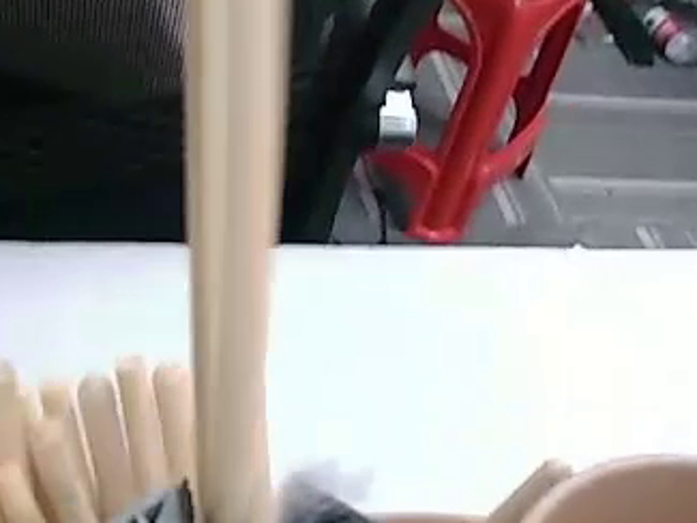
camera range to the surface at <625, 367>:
17.0 inches.
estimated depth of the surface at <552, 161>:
73.6 inches.
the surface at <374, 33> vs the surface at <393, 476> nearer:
The surface at <393, 476>.
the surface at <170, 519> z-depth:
4.6 inches.
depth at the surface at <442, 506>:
14.2 inches.
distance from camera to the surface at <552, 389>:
16.3 inches.
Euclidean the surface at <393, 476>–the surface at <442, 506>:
0.8 inches.
